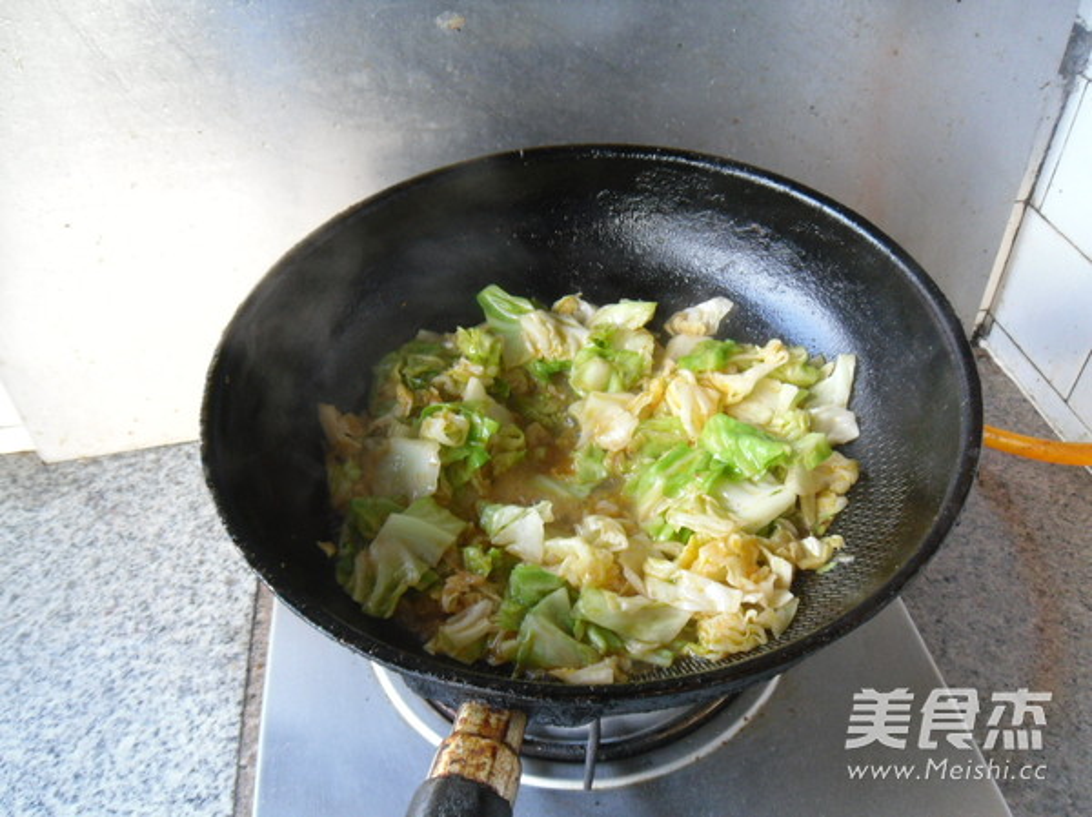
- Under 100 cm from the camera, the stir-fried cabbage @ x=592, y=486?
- yes
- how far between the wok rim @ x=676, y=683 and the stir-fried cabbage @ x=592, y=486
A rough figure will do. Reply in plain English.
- Roughly 17 cm in a straight line.
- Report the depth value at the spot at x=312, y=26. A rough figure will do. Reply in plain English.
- Approximately 66 cm.
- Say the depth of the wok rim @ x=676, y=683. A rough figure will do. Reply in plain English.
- Depth: 50 cm.
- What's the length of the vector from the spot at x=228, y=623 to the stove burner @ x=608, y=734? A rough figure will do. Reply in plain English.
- Just about 21 cm.
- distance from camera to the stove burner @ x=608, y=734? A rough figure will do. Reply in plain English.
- Maybe 61 cm.
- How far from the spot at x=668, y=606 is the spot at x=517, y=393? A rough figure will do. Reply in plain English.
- Around 15 cm, point to point.
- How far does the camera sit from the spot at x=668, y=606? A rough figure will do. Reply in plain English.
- About 59 cm.
